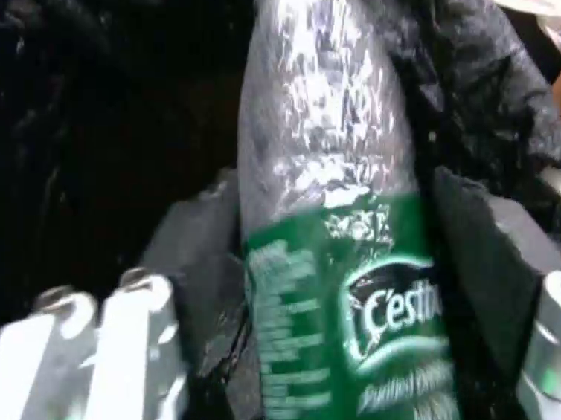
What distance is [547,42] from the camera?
86.9 cm

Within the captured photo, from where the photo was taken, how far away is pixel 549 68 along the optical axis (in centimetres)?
90.8

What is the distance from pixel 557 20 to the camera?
821mm

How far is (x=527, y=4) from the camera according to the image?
72.8cm
